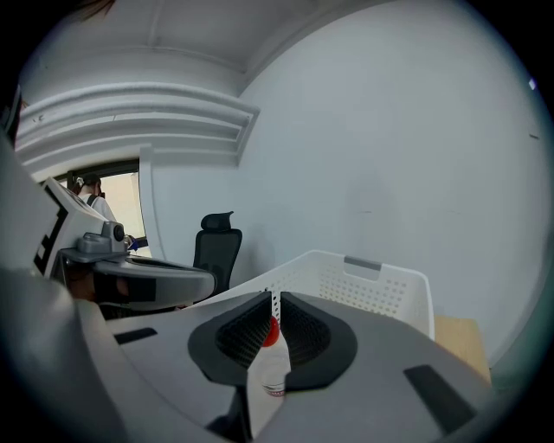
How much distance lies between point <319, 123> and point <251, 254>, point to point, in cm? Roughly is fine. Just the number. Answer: 144
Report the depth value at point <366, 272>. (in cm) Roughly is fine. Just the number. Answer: 23
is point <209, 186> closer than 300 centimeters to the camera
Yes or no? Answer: Yes
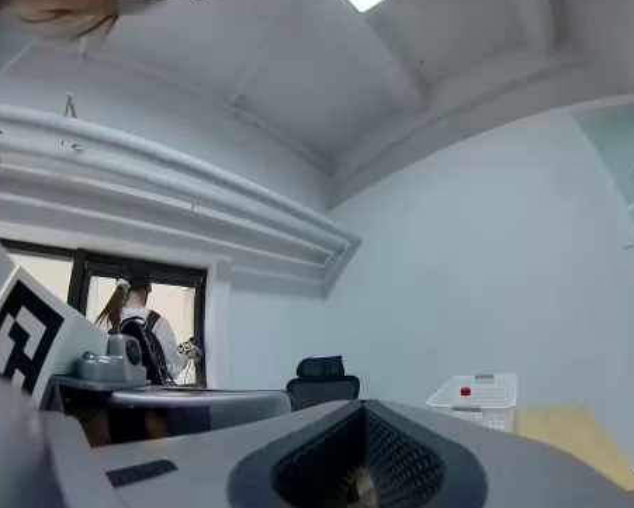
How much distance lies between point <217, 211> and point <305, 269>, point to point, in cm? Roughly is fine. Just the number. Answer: 92
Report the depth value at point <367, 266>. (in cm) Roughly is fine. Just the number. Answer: 177
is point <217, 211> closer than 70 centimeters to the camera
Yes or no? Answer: No
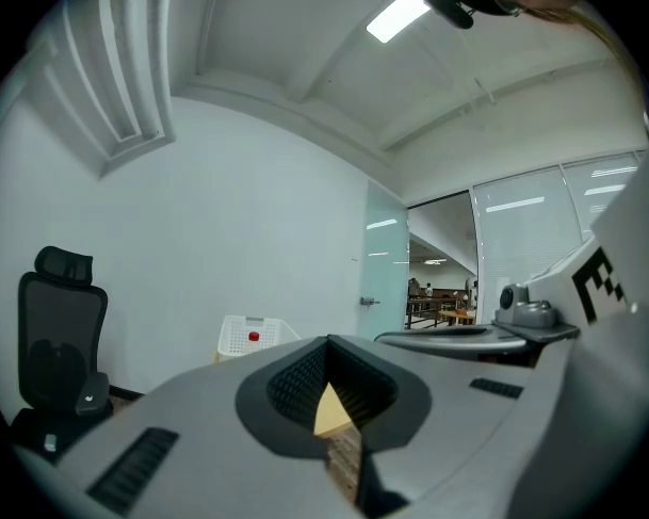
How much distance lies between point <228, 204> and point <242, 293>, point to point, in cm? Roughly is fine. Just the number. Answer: 66
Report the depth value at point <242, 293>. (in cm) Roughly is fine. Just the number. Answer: 106
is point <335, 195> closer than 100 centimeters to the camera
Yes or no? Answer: No
